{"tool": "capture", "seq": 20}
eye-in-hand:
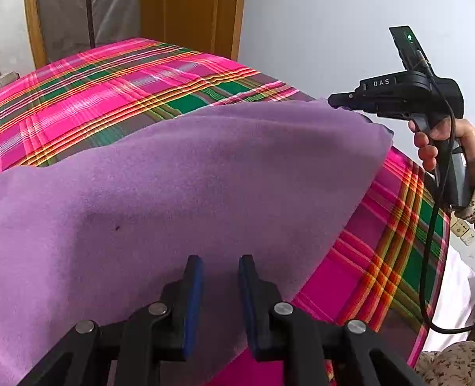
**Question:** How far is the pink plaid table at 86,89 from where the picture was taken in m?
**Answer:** 0.276

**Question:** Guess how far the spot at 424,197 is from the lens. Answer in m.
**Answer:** 0.207

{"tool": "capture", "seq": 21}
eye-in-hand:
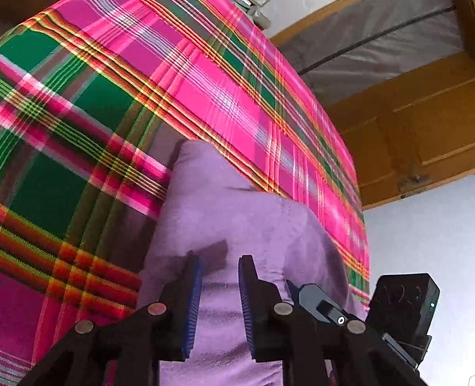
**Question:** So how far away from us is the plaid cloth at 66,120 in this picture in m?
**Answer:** 0.115

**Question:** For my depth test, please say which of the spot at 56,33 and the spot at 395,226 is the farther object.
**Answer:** spot at 395,226

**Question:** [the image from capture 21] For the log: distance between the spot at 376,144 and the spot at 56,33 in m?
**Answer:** 1.559

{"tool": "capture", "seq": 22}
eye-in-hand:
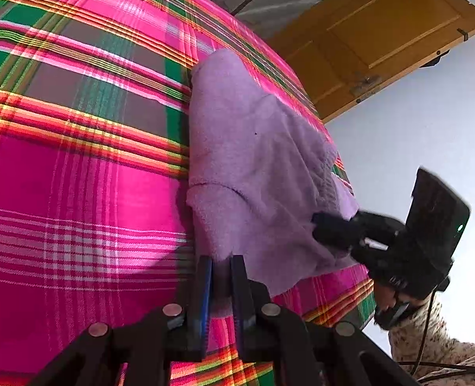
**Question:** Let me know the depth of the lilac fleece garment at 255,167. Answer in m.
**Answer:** 0.188

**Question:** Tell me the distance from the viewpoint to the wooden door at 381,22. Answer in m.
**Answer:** 0.979

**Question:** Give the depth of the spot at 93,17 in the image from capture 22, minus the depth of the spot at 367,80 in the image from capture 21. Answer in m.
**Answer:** -1.413

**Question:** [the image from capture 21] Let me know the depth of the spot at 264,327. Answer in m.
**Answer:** 0.073

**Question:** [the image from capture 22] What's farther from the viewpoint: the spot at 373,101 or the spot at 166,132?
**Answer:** spot at 373,101

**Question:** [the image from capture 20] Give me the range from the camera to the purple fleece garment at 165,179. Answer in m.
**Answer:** 0.149

